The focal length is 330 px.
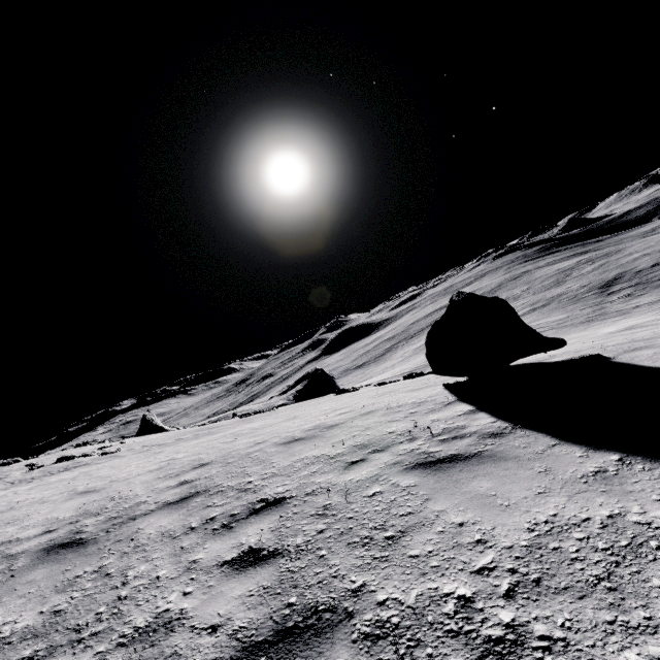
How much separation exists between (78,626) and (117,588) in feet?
1.46

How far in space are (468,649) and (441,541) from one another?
2.93ft

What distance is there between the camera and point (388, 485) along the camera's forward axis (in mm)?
3908

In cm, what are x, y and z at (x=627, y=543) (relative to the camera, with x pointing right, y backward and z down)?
(196, -217, 141)

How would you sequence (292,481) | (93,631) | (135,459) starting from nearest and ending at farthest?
(93,631) → (292,481) → (135,459)

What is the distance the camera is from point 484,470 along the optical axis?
3.58 meters

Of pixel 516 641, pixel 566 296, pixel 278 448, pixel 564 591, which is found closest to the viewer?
pixel 516 641

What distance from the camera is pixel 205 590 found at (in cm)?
303

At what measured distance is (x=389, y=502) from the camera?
353 centimetres

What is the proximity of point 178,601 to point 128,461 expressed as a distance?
11996mm

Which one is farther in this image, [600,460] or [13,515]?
[13,515]

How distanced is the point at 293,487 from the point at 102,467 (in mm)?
12348

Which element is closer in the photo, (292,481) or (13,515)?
(292,481)

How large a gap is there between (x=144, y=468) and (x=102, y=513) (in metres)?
3.67

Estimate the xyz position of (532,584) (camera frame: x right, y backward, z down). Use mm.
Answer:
(1287, -2096, 1614)

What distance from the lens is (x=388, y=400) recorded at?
8.98m

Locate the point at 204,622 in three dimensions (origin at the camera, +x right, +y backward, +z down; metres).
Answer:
(-1.00, -2.64, 2.34)

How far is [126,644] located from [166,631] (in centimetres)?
34

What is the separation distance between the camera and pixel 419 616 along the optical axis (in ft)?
6.95

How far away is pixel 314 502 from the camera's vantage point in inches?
159

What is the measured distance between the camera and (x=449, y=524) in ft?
9.50

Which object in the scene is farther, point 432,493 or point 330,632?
point 432,493

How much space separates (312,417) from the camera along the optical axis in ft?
33.0
